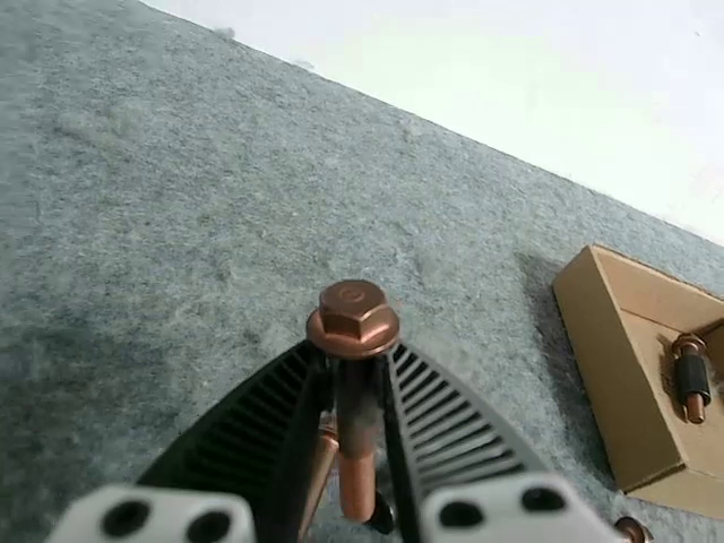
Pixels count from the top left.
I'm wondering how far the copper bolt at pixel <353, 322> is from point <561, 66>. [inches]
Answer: They're about 15.9 inches apart.
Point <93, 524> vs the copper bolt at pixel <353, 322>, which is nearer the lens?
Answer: Point <93, 524> is in front.
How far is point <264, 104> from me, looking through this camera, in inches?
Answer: 13.9 inches.
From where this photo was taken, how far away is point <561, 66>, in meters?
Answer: That's 0.421 meters.
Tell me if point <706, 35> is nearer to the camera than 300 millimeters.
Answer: Nope.
